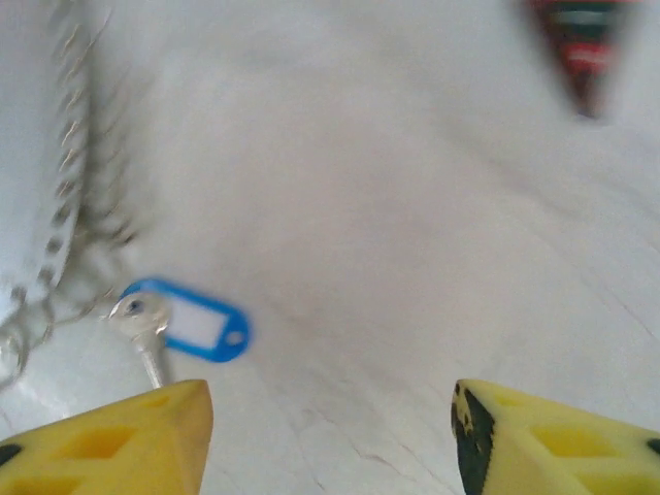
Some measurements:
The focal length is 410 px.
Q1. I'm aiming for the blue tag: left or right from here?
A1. Left

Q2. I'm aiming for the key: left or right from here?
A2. Left

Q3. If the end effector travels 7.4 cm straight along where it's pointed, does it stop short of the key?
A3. No

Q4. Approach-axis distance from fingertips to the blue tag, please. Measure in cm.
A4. 6 cm

